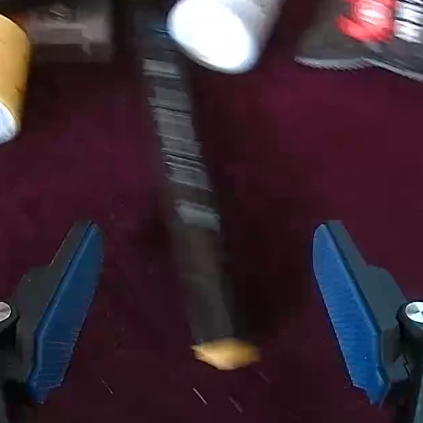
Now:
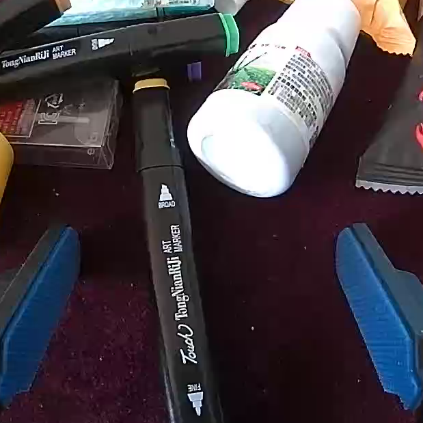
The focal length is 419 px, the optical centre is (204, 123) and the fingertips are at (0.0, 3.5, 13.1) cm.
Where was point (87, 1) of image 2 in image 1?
out of view
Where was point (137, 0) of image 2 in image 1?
out of view
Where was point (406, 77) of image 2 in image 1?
out of view
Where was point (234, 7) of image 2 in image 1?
out of view
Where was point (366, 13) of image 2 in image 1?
out of view
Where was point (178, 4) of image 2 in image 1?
out of view
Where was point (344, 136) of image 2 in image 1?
[286, 31]
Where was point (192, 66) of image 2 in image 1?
out of view
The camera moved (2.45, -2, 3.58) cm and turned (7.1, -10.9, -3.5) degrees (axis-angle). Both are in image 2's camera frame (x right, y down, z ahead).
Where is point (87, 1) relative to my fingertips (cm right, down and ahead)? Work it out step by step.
Same point in image 1: out of view, so can't triangulate
Depth ≈ 14.5 cm
Right of the camera ≈ -4.3 cm
Down from the camera ≈ -4.5 cm
From the fingertips = (right, down, depth) - fingertips = (-4.3, -4.5, 14.5) - (0.0, 3.5, 13.1) = (-4.3, -8.0, 1.4) cm
If I closed now, would that point be between the fingertips? no
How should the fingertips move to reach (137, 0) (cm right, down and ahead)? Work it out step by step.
Same point in image 1: out of view, so can't triangulate
Depth ≈ 14.5 cm
Right of the camera ≈ -2.4 cm
Down from the camera ≈ -4.4 cm
From the fingertips = (right, down, depth) - fingertips = (-2.4, -4.4, 14.5) - (0.0, 3.5, 13.1) = (-2.4, -7.9, 1.4) cm
If I closed now, would that point be between the fingertips? no
